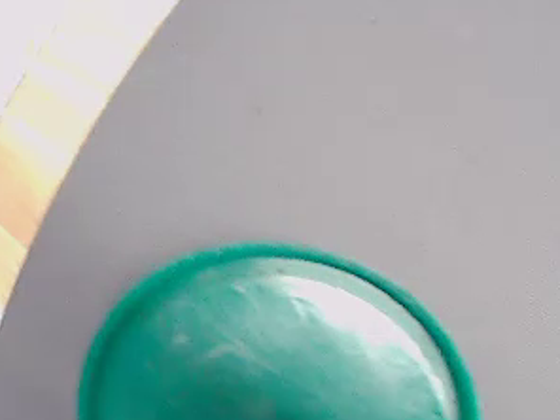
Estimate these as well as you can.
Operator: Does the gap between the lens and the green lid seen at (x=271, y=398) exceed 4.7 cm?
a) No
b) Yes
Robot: b)
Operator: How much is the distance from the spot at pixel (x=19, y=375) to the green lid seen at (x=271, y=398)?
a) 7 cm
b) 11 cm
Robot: a)
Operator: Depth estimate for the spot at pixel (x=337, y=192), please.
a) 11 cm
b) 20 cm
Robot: a)
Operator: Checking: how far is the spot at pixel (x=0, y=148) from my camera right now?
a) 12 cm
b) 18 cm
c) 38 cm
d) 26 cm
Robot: a)
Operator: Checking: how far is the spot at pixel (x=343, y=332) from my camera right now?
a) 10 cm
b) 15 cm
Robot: a)
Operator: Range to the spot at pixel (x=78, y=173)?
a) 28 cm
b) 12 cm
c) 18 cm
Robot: b)
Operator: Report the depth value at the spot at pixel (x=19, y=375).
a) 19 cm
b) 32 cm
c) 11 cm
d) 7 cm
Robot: c)
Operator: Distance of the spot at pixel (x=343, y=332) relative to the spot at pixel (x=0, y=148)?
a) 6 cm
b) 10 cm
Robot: b)
